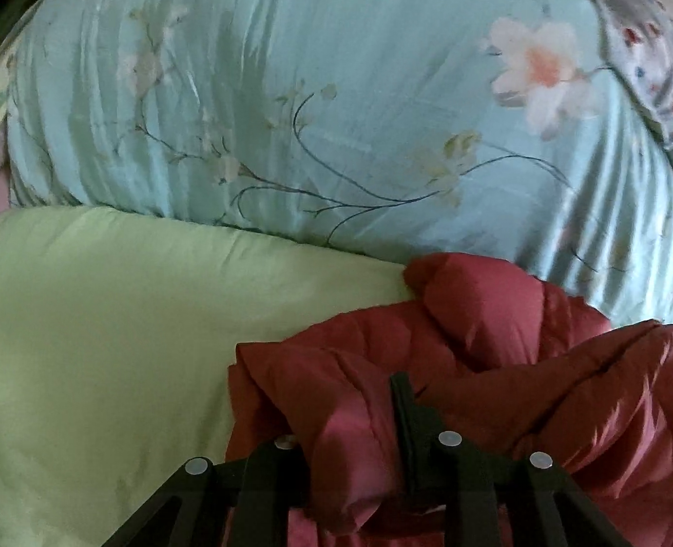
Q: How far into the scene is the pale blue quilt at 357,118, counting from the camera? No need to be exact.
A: ~166mm.
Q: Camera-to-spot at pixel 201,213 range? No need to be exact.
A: ~223mm.
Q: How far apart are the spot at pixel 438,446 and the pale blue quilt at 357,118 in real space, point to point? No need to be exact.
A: ~171mm.
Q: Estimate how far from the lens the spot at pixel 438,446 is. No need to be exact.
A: ~68mm.
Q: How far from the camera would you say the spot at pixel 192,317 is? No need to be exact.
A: ~195mm.
